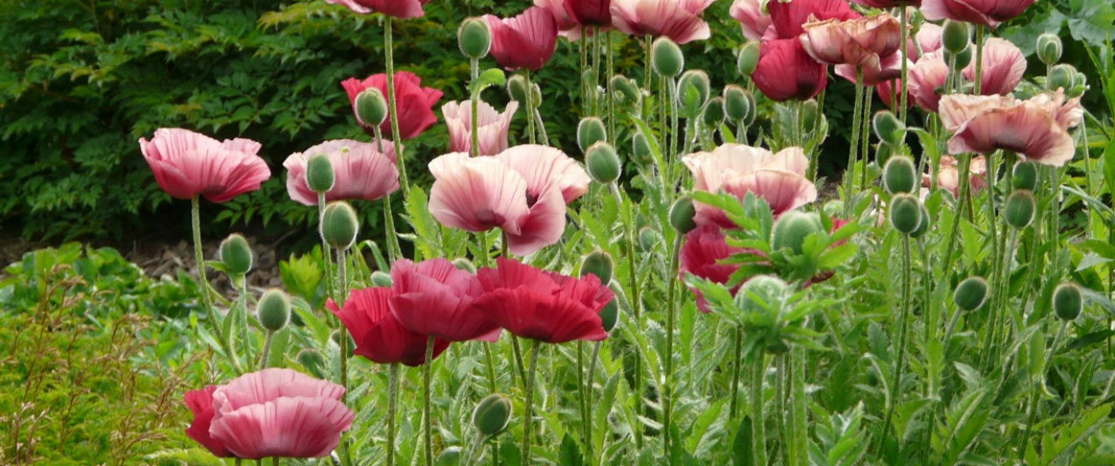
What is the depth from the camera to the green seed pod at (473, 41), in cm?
314.2
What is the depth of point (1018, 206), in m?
2.866
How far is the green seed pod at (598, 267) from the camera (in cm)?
277.6
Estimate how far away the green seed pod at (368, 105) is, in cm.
304.7
